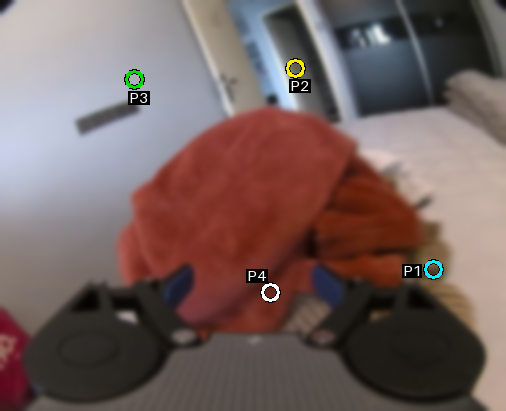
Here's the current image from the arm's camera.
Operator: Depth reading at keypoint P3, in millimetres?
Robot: 1148 mm
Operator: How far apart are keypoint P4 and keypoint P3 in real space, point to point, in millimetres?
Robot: 1498 mm
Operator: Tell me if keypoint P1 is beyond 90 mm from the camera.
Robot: Yes
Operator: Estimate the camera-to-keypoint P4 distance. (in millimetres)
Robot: 214 mm
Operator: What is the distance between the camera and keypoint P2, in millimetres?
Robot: 2982 mm
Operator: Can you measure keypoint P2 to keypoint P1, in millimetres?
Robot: 3560 mm
